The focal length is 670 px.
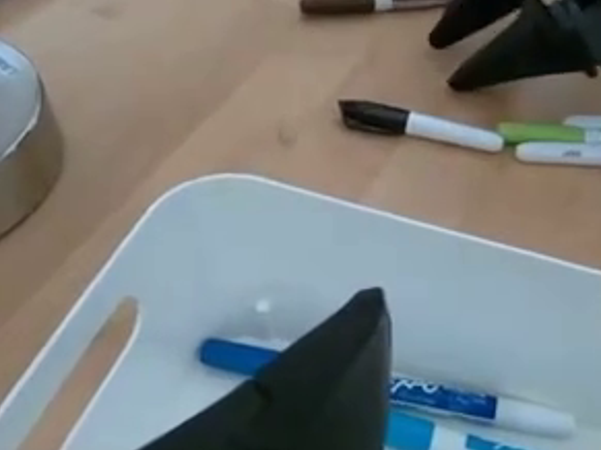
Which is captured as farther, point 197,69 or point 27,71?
point 197,69

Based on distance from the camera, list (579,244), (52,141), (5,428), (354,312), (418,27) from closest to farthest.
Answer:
1. (354,312)
2. (5,428)
3. (579,244)
4. (52,141)
5. (418,27)

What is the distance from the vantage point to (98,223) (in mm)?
308

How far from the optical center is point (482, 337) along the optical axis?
0.733 feet

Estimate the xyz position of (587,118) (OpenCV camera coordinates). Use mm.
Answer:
(159, -59, 349)

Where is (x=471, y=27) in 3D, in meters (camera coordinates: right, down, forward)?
(0.099, -0.115, 0.376)

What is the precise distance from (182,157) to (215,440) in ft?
0.92

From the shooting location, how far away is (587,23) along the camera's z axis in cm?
28.5

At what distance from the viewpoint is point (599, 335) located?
0.20m

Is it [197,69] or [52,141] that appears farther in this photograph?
[197,69]

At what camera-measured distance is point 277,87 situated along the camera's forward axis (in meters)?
0.37

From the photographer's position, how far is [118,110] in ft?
1.17

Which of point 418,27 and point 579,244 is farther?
point 418,27

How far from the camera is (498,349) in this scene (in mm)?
225

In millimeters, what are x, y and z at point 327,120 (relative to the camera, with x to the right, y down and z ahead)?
(15, -55, 353)

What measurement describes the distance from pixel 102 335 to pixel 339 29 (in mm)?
262

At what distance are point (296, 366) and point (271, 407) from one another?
0.035 feet

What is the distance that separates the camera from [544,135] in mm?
338

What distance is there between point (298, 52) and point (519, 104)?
13.1 cm

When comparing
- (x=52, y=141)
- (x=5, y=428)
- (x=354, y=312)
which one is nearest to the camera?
(x=354, y=312)

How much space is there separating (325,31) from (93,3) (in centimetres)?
13.7

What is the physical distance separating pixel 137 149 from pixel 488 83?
7.37 inches

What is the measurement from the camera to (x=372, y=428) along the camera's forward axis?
0.09 metres
